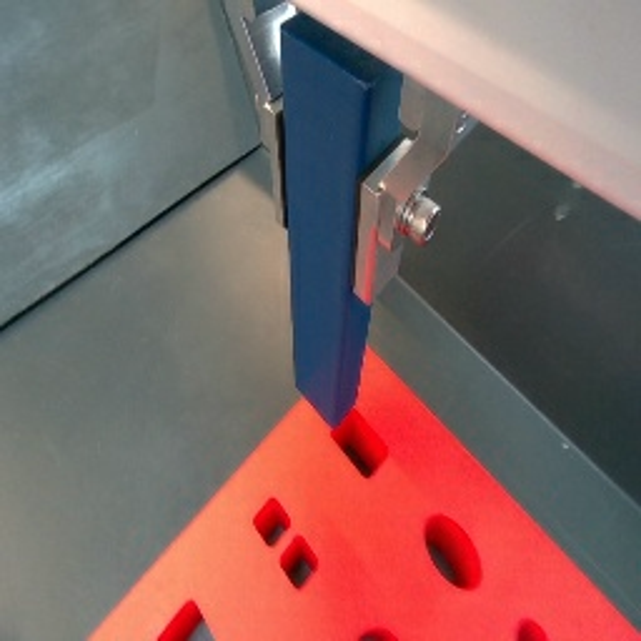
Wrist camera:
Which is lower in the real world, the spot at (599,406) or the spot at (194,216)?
spot at (194,216)
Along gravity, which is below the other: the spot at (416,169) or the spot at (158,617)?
spot at (158,617)
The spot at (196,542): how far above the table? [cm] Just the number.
4.9
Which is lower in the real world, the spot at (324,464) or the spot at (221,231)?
spot at (221,231)
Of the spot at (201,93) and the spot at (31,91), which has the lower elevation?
spot at (201,93)
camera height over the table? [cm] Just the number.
30.2
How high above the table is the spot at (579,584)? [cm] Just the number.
4.9
